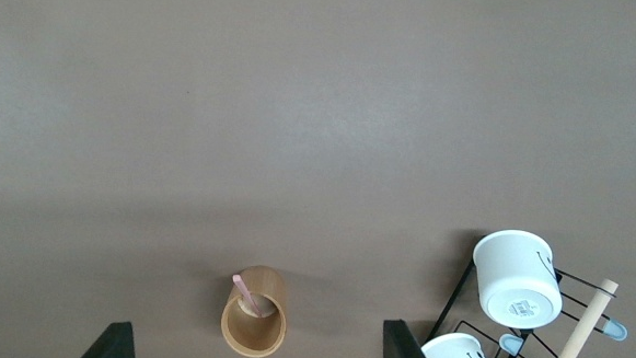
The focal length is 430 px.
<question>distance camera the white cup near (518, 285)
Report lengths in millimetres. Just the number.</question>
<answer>489</answer>
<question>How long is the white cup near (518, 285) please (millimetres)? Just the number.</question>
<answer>121</answer>
